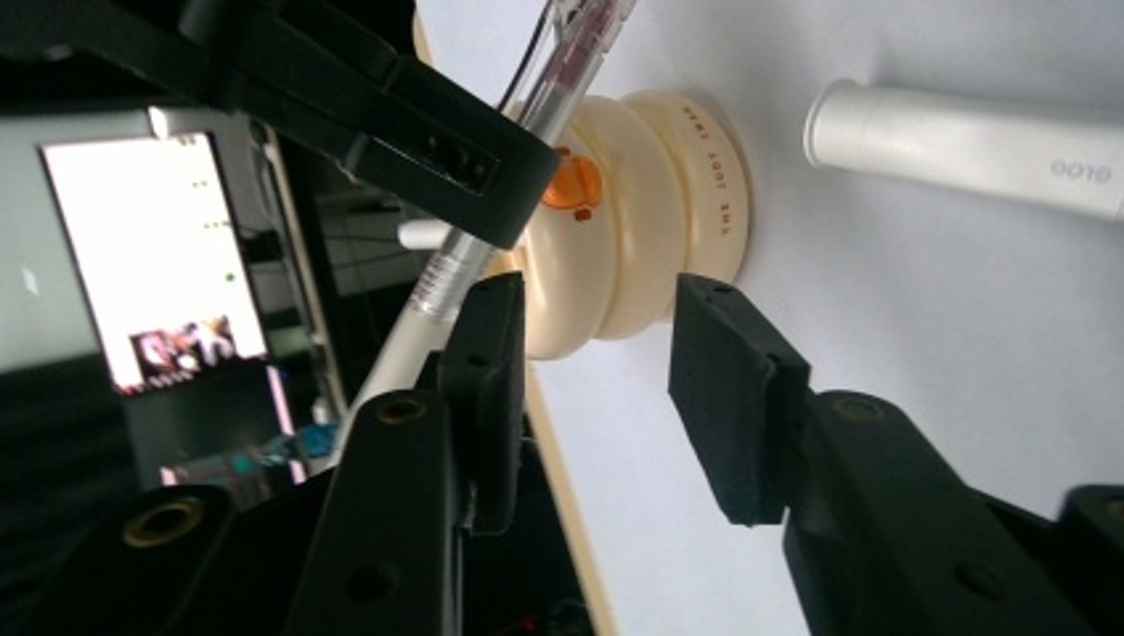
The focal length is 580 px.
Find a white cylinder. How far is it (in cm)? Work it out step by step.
Position in the image: (1016, 152)
Edges: (961, 188), (971, 98)
Span in the image = √((971 - 961)² + (188 - 98)²) = 91 px
True span ≈ 2.3 cm
Depth = focal length × true span / span in the image = 580 × 2.3 / 91 = 14.7 cm
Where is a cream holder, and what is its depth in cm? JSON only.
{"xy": [642, 215], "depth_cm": 20.5}
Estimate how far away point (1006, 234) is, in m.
0.161
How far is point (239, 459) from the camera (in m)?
1.300
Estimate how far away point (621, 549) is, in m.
0.457
